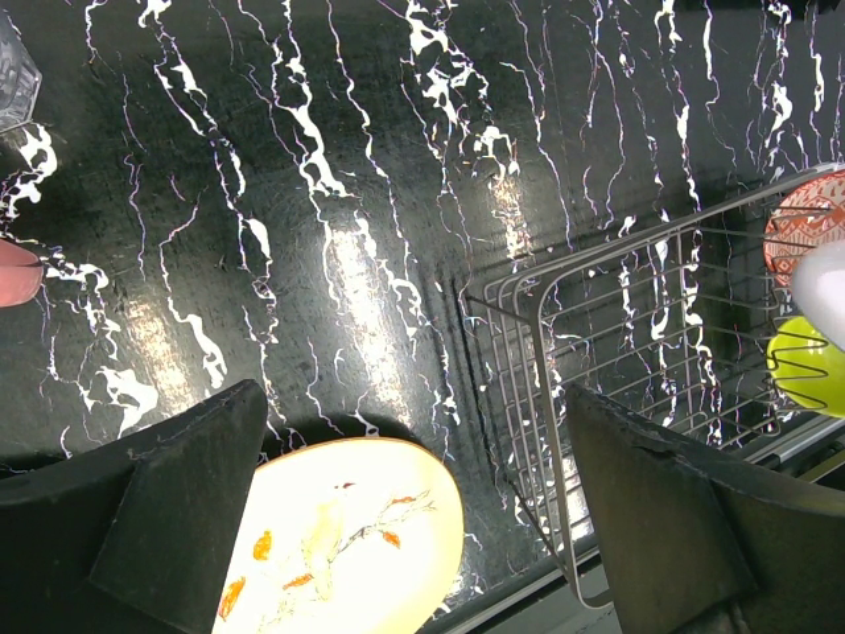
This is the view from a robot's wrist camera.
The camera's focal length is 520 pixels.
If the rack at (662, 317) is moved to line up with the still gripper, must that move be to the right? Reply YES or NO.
NO
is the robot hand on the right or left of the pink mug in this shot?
right
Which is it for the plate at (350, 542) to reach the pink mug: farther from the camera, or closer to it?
closer
